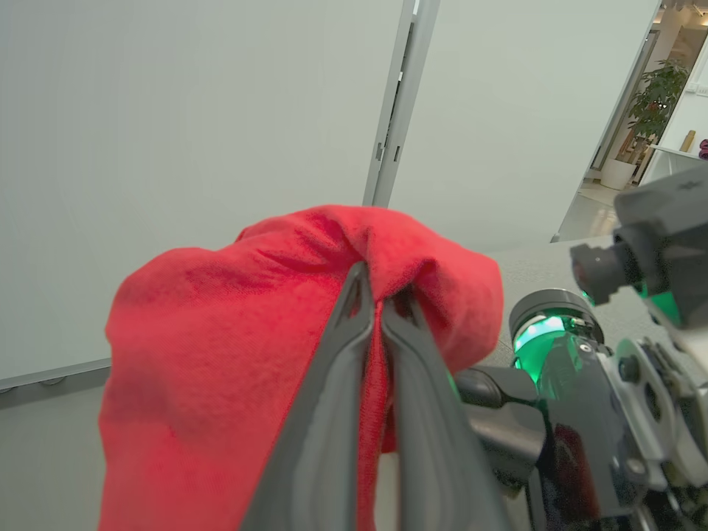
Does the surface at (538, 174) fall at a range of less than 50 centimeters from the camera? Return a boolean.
false
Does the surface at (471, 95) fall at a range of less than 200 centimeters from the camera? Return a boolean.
true
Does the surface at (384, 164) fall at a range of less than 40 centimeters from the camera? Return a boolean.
false
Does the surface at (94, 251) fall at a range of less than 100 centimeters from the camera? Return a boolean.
true
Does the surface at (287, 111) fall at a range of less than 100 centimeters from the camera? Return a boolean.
true
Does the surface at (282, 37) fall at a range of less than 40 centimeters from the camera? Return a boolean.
false
